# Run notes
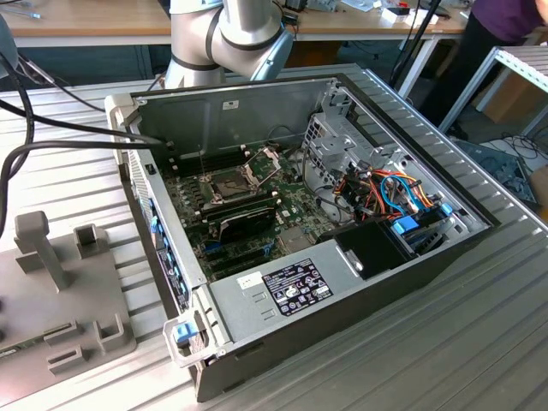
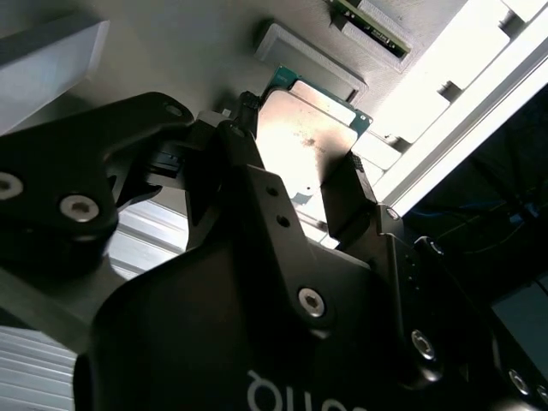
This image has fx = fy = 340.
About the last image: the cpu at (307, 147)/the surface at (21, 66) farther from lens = The cpu at (307, 147)
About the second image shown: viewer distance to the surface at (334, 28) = 16.5 centimeters
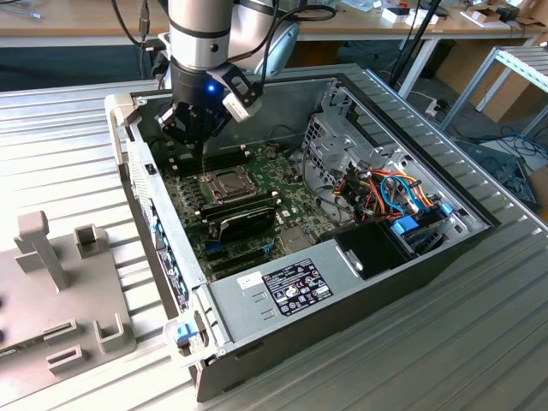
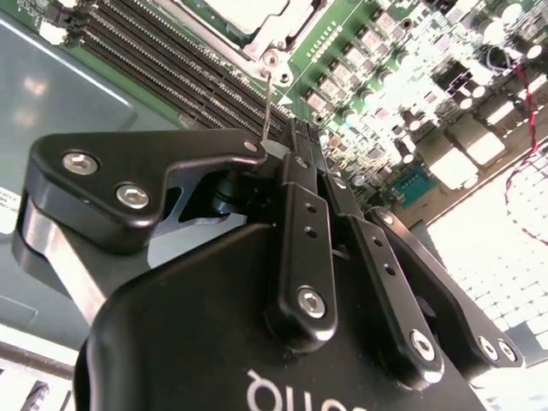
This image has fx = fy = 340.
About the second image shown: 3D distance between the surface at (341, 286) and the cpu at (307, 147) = 7.7 centimeters
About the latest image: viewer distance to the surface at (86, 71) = 18.9 centimeters
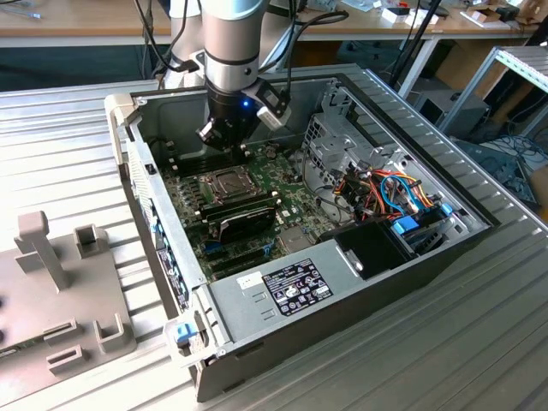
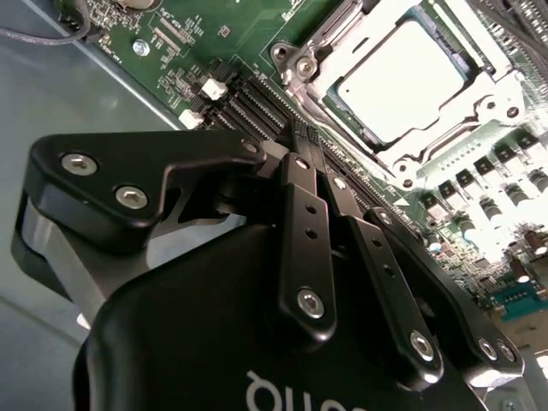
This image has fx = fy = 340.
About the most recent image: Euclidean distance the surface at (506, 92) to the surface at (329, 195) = 9.8 centimeters
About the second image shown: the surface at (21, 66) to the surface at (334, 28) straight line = 13.2 centimeters
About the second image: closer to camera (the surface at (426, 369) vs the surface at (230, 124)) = The surface at (426, 369)
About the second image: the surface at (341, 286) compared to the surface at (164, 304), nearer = The surface at (164, 304)
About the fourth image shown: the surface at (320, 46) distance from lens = 18.2 centimeters
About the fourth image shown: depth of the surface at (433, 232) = 20.2 centimeters
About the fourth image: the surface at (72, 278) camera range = 7.2 centimeters
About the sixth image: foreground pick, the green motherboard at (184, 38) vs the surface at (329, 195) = The surface at (329, 195)
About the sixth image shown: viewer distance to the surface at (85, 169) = 7.4 centimeters
